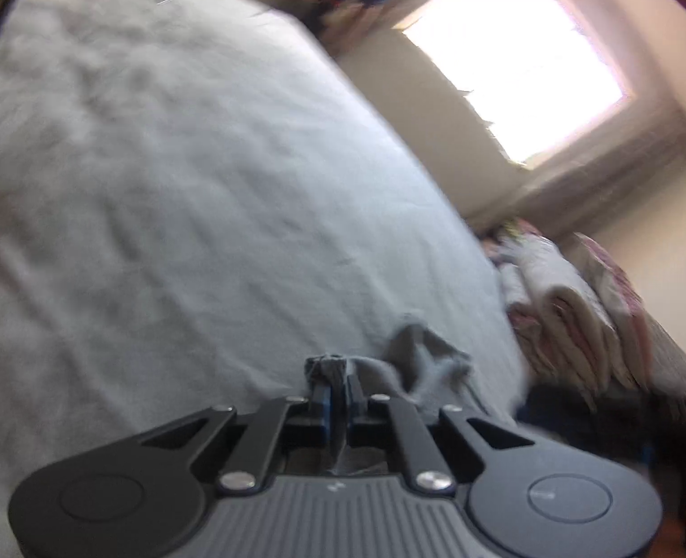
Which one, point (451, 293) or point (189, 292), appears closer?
point (189, 292)

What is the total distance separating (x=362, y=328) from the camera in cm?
25.5

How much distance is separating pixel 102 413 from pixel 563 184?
95.95 inches

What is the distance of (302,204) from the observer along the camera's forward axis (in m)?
0.29

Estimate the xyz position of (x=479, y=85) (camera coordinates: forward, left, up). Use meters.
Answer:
(1.971, -0.973, 1.397)

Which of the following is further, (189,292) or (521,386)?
(521,386)

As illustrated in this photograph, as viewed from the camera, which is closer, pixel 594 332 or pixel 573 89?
pixel 594 332

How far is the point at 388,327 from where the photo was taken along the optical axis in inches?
11.43

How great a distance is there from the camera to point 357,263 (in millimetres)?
313

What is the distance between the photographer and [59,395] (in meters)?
0.08

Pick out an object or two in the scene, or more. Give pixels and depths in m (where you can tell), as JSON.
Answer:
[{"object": "bedsheet", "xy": [183, 190], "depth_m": 0.182}, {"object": "grey garment", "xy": [430, 360]}, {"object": "bright window", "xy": [519, 64]}]

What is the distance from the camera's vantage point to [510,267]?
1.28 m

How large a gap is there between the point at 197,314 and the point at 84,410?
0.07 m

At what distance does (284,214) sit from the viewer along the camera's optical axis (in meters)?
0.26

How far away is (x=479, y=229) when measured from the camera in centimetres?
211.2

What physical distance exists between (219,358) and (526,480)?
130mm

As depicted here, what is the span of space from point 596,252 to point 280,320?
1438 millimetres

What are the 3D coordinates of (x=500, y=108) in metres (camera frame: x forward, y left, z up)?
(2.011, -1.138, 1.251)
